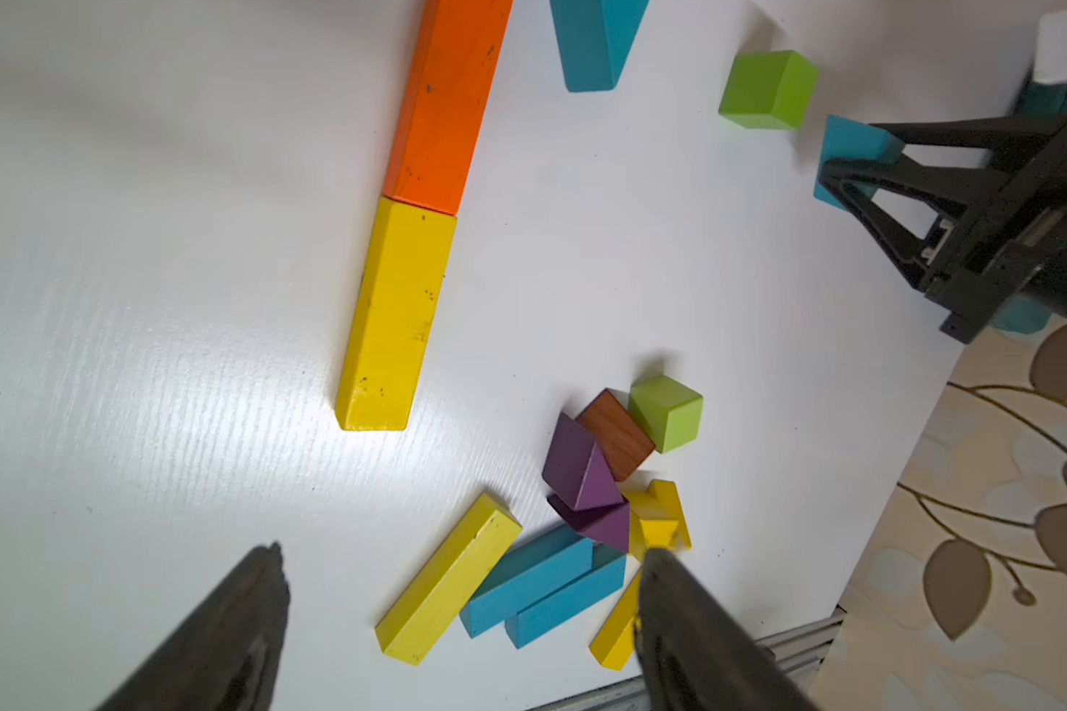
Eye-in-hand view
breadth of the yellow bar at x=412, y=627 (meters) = 0.031
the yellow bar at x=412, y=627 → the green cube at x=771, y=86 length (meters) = 0.317
